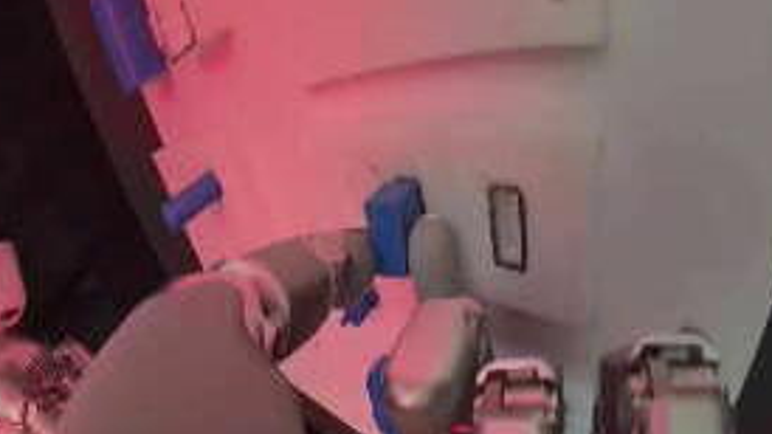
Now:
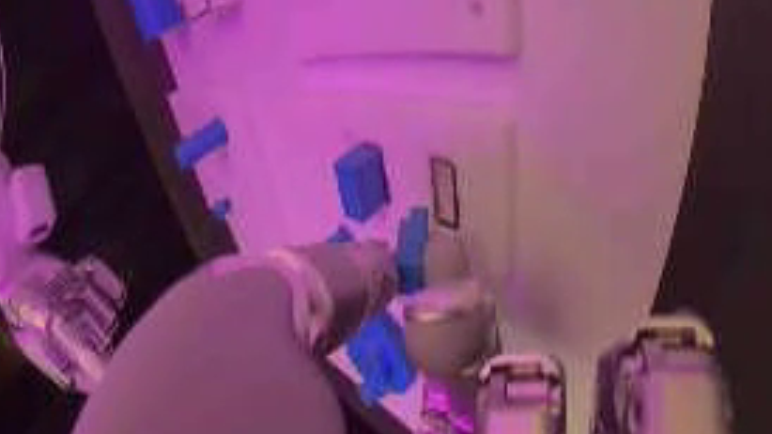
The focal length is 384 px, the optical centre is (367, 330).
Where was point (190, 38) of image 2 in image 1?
[174, 82]
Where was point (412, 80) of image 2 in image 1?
[461, 91]
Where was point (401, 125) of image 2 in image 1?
[446, 150]
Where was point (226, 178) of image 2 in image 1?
[223, 237]
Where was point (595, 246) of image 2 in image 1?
[699, 273]
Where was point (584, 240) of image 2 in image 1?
[686, 268]
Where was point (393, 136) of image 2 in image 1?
[434, 165]
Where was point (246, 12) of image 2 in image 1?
[239, 39]
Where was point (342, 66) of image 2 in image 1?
[364, 86]
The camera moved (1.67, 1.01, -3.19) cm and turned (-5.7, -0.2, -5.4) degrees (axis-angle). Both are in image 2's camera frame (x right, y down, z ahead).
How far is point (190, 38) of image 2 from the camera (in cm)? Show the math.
Same point in image 1: (174, 82)
Lens distortion: too large to triangulate
Depth: about 23.2 cm
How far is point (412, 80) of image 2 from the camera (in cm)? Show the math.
Same point in image 1: (461, 91)
Lens distortion: too large to triangulate
Depth: about 12.6 cm
